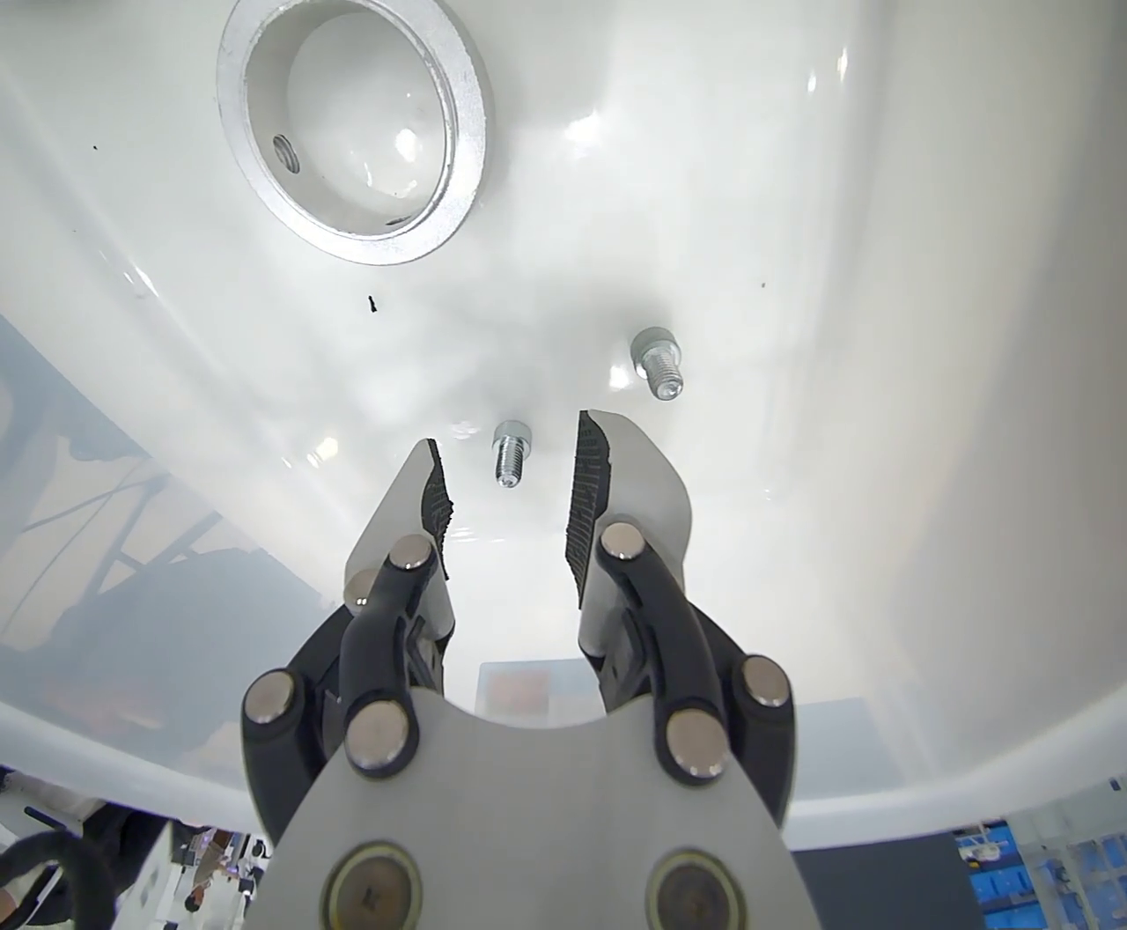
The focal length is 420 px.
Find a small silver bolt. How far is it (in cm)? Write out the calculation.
Location: (510, 453)
Opposite edges: (508, 488), (513, 421)
Span in pixels = sqrt((513 - 508)^2 + (488 - 421)^2) = 67 px
Real span ≈ 2.2 cm
Depth = focal length * real span / span in pixels = 420 * 2.2 / 67 = 13.8 cm
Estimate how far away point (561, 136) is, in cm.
8.3
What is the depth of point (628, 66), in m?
0.07
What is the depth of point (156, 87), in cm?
7.9
